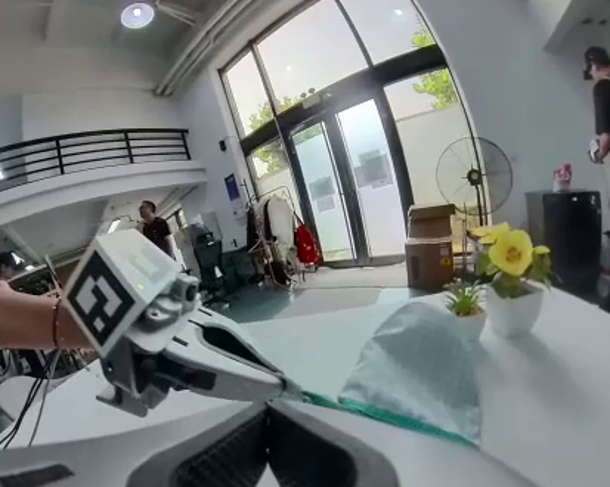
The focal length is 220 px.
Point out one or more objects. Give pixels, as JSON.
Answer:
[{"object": "pale blue-green pouch", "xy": [424, 354]}]

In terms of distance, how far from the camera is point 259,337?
0.44 meters

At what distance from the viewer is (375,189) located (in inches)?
125.90

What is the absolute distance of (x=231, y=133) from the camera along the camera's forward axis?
391.6cm

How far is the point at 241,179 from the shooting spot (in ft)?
12.92

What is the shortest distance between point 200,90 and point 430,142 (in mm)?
4218

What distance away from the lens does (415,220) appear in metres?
2.56

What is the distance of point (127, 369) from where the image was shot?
0.11 meters

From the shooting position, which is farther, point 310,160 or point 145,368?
point 310,160

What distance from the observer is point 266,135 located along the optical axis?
148.29 inches

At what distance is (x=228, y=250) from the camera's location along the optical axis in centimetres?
440.2

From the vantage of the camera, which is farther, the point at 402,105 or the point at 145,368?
the point at 402,105

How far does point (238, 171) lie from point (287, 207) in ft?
4.00

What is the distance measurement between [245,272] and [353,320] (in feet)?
12.96

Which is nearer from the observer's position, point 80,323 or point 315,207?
point 80,323

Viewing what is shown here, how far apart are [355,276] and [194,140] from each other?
4.22 metres

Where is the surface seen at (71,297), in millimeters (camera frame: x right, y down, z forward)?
(-172, 32, 108)

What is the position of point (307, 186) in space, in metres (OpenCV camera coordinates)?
(0.058, -0.941, 3.735)
